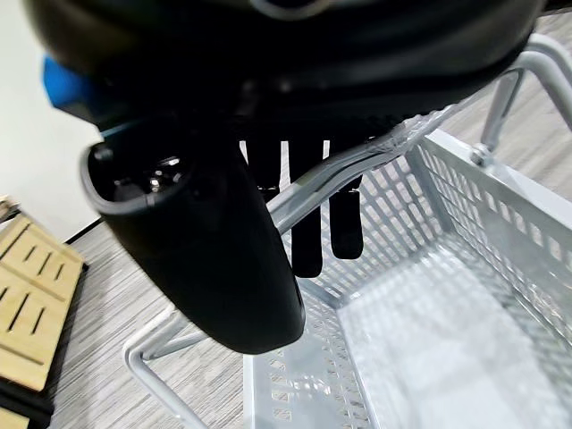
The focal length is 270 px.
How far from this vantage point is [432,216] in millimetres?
347

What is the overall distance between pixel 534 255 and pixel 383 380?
0.729ft

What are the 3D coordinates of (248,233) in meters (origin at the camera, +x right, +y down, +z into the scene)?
(-0.009, 0.002, 0.062)

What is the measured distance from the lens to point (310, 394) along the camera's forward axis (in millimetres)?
269

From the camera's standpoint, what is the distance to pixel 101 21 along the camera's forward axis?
4.2 cm

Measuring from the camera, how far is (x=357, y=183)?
127 mm

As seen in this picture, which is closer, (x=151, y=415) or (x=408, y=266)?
(x=408, y=266)

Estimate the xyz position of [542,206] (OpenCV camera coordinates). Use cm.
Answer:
(15.5, -1.0, 16.3)

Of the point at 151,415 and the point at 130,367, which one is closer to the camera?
the point at 130,367

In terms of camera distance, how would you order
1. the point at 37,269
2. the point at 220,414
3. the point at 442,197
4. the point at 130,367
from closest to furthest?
the point at 130,367 < the point at 442,197 < the point at 220,414 < the point at 37,269

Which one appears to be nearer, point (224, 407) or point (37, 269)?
point (224, 407)

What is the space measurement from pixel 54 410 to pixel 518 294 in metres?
1.629

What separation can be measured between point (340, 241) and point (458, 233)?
0.287m

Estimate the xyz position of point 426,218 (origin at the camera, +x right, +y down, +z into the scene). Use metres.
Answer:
(0.182, -0.006, 0.349)

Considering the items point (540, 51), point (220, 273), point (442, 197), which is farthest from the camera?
point (442, 197)

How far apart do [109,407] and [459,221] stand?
128.1 centimetres

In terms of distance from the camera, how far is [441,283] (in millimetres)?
344

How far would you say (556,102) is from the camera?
0.103 metres

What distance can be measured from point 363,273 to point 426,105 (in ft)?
1.208

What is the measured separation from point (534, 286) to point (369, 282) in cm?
19.4

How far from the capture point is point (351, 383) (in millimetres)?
327

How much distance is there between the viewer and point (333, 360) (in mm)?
333

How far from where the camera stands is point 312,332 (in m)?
0.336
